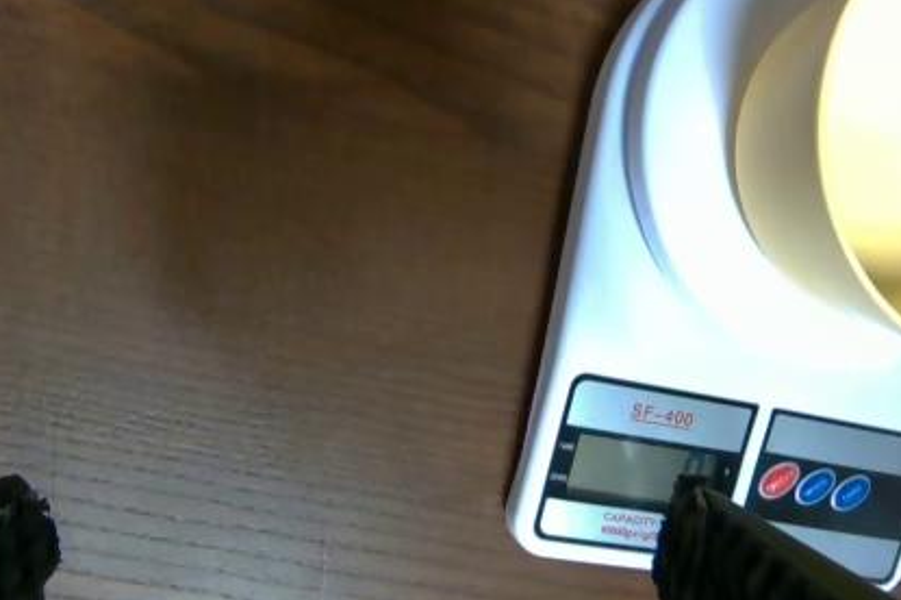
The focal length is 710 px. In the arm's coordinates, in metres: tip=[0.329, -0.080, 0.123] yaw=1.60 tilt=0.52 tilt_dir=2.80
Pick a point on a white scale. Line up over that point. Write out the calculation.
White scale: at (713, 377)
Spot straight below the gripper: (275, 396)
Offset right in the picture ~ 0.139 m
Offset up in the picture ~ 0.007 m
Picture right, in the arm's axes = (cos(yaw), sin(yaw)) = (cos(1.60), sin(1.60)) = (-0.029, 1.000)
Picture up, in the arm's axes = (-sin(yaw), cos(yaw)) = (-1.000, -0.029)
Move = offset right * picture right + offset up * picture up = 0.139 * (-0.029, 1.000) + 0.007 * (-1.000, -0.029) = (-0.011, 0.139) m
New position = tip + move = (0.329, -0.080) + (-0.011, 0.139) = (0.318, 0.059) m
Distance to move = sqrt((-0.011)**2 + 0.139**2) = 0.139 m
Lined up to begin with (within 0.02 m)? 0.139 >= 0.02, so no
